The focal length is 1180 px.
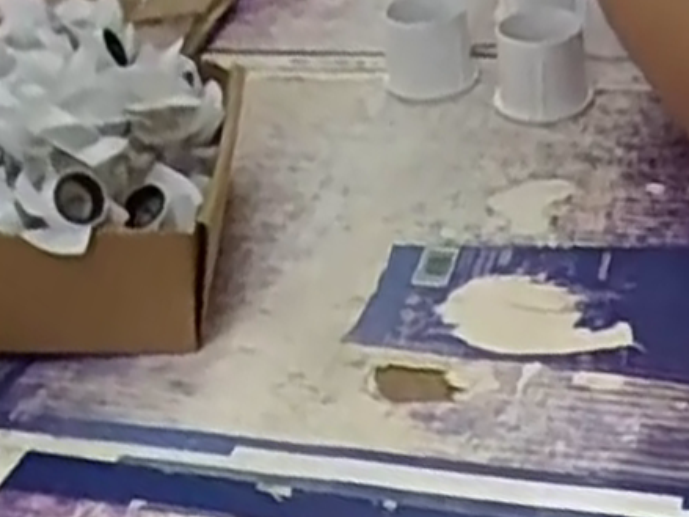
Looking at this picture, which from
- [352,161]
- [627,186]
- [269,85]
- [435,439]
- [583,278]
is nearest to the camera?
[435,439]

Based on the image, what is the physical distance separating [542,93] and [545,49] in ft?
0.10

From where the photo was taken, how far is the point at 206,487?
18.84 inches

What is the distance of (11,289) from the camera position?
521 mm

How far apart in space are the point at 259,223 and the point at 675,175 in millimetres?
223

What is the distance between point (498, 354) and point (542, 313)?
0.04m

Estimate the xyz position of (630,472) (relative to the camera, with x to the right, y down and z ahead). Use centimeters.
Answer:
(11.0, 8.2, 45.3)

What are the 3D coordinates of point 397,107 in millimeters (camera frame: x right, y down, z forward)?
(33, -93, 725)

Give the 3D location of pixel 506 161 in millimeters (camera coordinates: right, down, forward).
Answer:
(91, -55, 660)

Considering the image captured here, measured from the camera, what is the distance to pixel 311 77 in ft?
2.57

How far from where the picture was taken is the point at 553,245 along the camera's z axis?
590 mm

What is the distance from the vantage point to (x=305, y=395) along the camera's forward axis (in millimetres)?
515

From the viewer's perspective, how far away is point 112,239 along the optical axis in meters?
0.50

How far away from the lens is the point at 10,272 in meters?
0.51

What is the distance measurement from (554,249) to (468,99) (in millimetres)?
161

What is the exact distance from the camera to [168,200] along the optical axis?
0.54m

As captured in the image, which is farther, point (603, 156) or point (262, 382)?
point (603, 156)

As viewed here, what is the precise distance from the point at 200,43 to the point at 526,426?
0.45m

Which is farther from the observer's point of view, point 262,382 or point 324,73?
point 324,73

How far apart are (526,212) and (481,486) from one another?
0.20 metres

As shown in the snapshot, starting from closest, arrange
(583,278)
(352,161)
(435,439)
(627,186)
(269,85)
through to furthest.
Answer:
(435,439) → (583,278) → (627,186) → (352,161) → (269,85)

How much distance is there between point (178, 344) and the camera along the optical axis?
1.790ft

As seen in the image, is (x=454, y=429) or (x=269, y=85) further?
(x=269, y=85)
